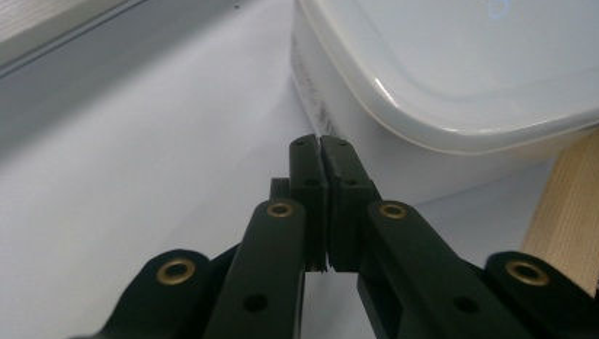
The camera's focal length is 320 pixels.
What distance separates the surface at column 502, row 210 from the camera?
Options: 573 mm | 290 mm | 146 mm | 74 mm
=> 146 mm
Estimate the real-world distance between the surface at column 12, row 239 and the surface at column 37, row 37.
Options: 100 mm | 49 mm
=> 100 mm
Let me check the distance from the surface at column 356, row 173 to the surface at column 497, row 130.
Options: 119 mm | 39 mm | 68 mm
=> 39 mm
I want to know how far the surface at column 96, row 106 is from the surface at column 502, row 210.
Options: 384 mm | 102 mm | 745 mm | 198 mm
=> 198 mm
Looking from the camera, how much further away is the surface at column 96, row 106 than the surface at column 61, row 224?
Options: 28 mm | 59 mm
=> 28 mm
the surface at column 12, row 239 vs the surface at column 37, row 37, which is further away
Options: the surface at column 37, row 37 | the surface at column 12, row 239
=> the surface at column 37, row 37
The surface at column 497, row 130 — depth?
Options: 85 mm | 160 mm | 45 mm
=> 85 mm
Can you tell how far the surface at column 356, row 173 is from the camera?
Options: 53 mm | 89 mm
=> 89 mm
